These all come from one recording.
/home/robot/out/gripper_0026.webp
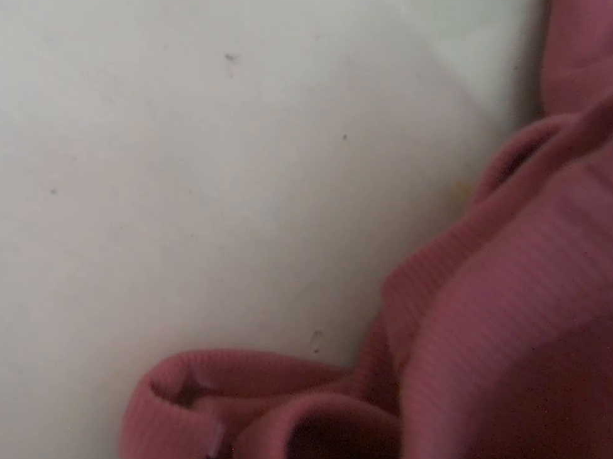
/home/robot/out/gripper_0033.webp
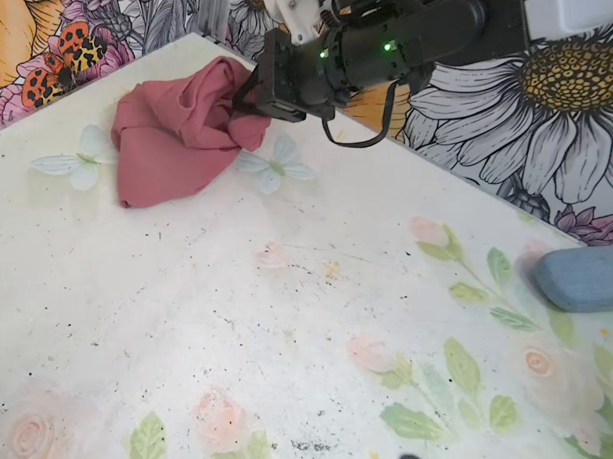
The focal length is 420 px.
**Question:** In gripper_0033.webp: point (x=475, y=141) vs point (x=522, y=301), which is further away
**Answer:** point (x=475, y=141)

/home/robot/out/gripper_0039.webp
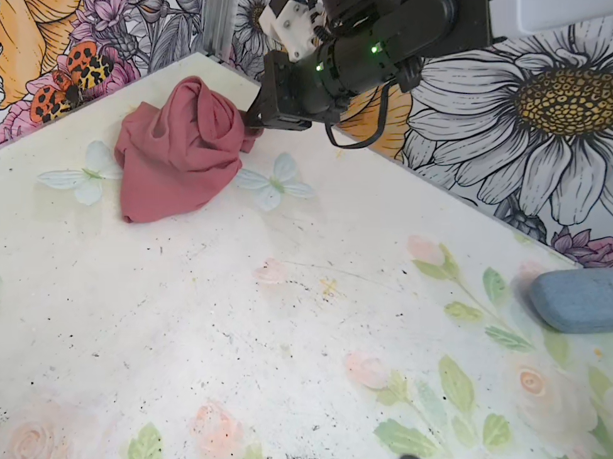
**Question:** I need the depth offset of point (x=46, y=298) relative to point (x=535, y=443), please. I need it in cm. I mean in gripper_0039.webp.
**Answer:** -8.1cm

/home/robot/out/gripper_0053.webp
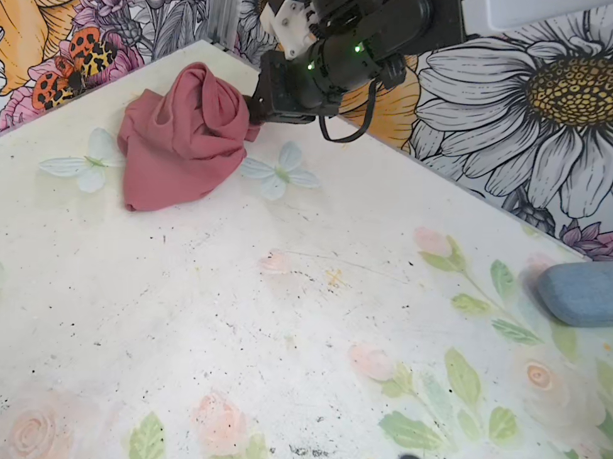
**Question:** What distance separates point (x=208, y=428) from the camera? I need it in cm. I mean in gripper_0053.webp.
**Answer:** 33.9cm

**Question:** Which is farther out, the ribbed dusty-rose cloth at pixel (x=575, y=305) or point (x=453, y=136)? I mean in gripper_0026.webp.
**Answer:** point (x=453, y=136)

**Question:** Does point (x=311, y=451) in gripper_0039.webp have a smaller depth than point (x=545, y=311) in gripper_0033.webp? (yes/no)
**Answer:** yes

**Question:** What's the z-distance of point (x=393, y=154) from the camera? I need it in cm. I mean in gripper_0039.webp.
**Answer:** 75.9cm

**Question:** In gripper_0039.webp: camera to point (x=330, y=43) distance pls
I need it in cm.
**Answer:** 43.5cm

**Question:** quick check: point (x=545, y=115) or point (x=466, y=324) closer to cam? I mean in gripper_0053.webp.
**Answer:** point (x=466, y=324)

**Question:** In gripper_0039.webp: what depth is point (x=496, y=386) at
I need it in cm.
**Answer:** 47.4cm

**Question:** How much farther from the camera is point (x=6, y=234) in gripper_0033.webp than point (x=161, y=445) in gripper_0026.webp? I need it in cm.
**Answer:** 29.9cm

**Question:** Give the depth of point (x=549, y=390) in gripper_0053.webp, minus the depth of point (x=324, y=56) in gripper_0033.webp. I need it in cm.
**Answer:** 7.5cm

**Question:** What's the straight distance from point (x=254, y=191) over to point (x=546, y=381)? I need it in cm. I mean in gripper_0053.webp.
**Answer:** 34.2cm

